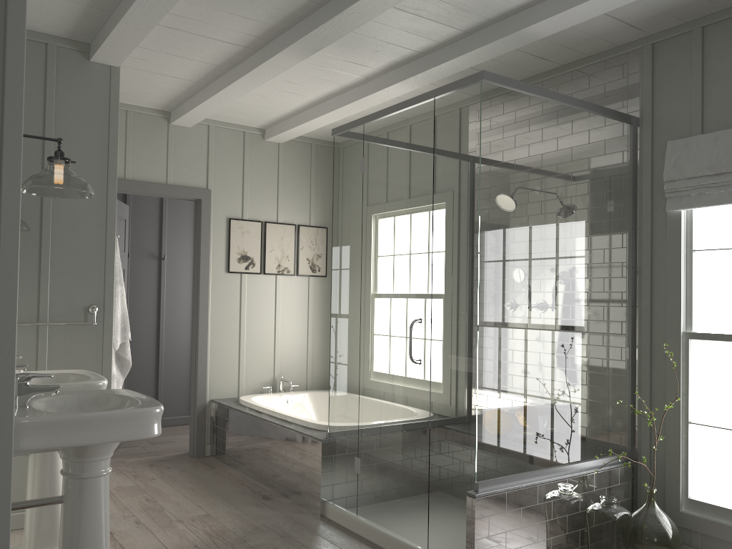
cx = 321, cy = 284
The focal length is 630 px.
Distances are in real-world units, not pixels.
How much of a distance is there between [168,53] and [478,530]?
10.3 feet

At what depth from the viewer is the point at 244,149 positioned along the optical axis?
17.7ft

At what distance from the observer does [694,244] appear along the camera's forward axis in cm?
327

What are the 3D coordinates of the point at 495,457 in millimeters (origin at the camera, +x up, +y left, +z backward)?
(-793, -794, -2899)

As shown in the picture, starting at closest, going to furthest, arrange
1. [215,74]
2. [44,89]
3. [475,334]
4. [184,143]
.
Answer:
[475,334] < [44,89] < [215,74] < [184,143]

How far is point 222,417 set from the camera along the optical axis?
5017mm

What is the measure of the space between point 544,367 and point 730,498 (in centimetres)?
109

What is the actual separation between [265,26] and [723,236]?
2.60m

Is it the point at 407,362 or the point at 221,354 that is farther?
the point at 221,354

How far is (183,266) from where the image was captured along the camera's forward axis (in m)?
6.47

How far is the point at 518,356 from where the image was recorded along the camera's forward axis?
3.00 m

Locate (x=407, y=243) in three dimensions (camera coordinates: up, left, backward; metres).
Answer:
(0.21, -0.45, -3.28)

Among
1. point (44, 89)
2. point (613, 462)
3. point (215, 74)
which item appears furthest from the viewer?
point (215, 74)

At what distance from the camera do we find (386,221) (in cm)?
343

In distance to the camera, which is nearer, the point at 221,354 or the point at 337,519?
the point at 337,519

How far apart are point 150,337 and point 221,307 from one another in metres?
1.36

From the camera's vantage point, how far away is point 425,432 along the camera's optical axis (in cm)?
312

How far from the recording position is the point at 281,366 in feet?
18.3

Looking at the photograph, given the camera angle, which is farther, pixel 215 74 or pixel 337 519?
pixel 215 74

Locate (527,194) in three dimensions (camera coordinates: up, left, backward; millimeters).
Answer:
(435, -994, -3044)

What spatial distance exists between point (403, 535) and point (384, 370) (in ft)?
2.76

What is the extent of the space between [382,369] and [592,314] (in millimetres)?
1134

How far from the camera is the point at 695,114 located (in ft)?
10.6
